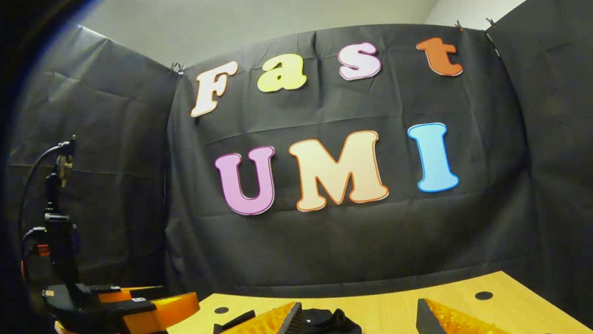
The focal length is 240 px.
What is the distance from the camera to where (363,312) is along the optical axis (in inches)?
19.89

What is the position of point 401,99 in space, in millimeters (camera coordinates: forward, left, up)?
(997, -447, 365)

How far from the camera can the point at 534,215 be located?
661 millimetres

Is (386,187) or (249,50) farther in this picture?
(249,50)

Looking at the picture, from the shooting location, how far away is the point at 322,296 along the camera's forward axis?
0.85m

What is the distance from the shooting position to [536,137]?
26.27 inches

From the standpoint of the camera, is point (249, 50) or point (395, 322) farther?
point (249, 50)

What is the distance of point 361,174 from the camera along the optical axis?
95.0 centimetres

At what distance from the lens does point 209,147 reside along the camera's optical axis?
1.12m

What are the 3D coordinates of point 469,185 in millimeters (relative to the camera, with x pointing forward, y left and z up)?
(804, -693, -54)

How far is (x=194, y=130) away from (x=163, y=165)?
270 millimetres

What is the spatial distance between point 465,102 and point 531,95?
1.126 ft

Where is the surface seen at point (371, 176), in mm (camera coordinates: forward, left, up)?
(942, -300, -38)

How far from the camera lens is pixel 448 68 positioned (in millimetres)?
965

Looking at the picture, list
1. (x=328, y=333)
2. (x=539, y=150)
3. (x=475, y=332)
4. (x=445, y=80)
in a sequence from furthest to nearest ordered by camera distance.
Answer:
(x=445, y=80)
(x=539, y=150)
(x=328, y=333)
(x=475, y=332)

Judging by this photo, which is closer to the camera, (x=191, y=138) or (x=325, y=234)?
(x=325, y=234)

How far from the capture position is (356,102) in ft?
3.42

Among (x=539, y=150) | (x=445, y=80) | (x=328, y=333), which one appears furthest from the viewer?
(x=445, y=80)

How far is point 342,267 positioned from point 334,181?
39.6 cm

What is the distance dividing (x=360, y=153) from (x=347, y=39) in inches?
30.03

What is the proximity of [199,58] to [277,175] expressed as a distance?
3.582ft

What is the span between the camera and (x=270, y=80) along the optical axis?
1.17 metres

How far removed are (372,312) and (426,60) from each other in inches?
49.87
